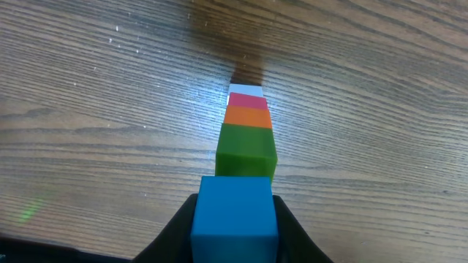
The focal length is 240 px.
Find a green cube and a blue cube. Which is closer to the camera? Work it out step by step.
Green cube: at (246, 152), depth ≈ 10.1 cm
Blue cube: at (235, 227), depth ≈ 7.1 cm
Depths: 7.1 < 10.1
Closer to the camera: blue cube
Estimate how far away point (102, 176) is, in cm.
24.1
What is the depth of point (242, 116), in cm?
12.9
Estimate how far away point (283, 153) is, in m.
0.22
